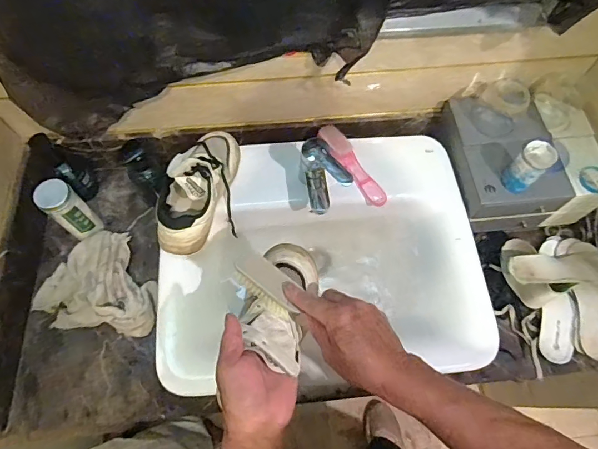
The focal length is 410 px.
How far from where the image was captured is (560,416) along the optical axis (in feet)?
4.33

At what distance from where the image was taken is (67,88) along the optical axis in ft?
2.11

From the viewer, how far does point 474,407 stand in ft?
1.32

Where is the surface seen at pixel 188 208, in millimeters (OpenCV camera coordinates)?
(-197, -28, 729)

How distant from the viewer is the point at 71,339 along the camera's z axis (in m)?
0.75

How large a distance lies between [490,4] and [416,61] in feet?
0.54

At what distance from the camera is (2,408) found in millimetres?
684

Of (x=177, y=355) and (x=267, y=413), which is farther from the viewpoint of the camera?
(x=177, y=355)

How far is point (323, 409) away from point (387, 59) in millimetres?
1087

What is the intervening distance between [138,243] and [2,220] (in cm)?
23.5

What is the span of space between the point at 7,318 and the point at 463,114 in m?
0.90

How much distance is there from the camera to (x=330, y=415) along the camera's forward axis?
132.8 cm

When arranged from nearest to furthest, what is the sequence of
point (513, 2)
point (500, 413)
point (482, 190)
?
point (500, 413), point (513, 2), point (482, 190)

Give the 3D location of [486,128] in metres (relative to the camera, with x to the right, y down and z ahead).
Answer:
(0.349, -0.180, 0.765)

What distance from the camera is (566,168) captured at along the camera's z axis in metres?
0.74

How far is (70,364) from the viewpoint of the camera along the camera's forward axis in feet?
2.39

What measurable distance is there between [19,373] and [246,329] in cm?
51.1

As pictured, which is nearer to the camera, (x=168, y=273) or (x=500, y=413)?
(x=500, y=413)

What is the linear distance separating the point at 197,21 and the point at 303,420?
47.57 inches

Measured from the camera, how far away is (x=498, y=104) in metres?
0.72

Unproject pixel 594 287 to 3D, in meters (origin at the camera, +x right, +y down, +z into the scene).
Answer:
(0.536, 0.114, 0.743)

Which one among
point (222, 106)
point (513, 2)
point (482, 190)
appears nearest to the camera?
point (513, 2)

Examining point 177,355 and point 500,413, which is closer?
point 500,413
